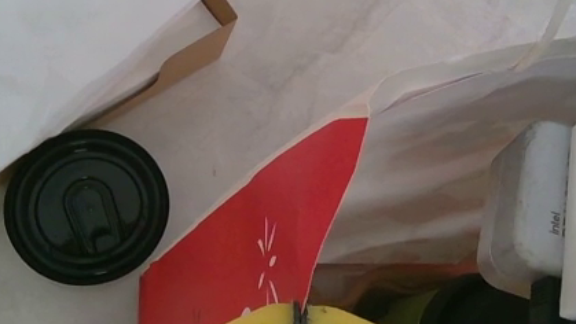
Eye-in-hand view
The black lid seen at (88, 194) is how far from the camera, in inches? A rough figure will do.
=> Roughly 13 inches.
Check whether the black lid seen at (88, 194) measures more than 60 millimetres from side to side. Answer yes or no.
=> Yes.
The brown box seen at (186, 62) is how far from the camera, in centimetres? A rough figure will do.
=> About 37 centimetres.
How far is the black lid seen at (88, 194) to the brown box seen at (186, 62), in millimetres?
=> Approximately 107 millimetres.
